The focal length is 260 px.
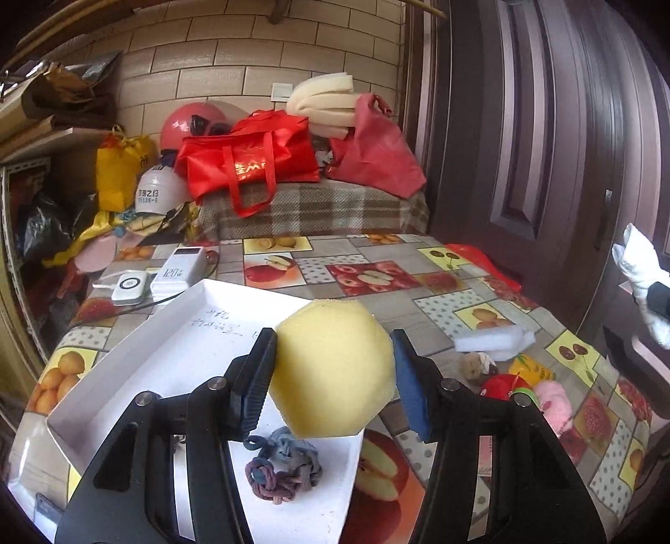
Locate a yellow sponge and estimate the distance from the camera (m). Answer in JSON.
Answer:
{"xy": [333, 370], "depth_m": 0.099}

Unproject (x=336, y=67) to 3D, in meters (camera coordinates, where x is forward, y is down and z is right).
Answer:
(0.822, -0.862, 0.021)

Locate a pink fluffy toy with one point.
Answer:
(555, 404)

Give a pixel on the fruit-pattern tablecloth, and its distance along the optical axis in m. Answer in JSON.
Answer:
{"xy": [377, 276], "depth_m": 0.484}

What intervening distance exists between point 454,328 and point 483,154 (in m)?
0.76

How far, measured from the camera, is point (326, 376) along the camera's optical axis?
0.324 ft

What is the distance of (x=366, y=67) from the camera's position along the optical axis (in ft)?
2.80

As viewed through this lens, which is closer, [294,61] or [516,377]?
[516,377]

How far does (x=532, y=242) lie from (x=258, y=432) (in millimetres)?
851

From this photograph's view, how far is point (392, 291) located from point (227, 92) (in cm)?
93.2

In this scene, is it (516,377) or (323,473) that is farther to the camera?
(516,377)

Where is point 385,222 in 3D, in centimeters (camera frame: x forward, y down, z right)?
(77.7, -15.9, 16.8)

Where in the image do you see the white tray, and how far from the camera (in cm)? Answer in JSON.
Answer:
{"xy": [138, 373], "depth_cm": 20.8}

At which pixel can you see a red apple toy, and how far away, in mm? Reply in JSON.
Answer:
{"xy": [501, 385], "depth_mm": 197}

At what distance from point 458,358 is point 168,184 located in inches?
32.90

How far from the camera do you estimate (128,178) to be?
576 mm

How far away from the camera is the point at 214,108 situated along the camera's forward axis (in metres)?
0.65

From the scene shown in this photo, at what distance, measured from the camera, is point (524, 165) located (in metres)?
0.60

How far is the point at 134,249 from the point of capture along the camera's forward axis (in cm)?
47.4

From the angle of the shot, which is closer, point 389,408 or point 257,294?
point 389,408

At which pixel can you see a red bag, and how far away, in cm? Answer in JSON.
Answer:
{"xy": [247, 161], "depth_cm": 60.4}

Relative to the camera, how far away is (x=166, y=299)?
11.77 inches

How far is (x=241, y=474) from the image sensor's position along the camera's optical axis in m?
0.14
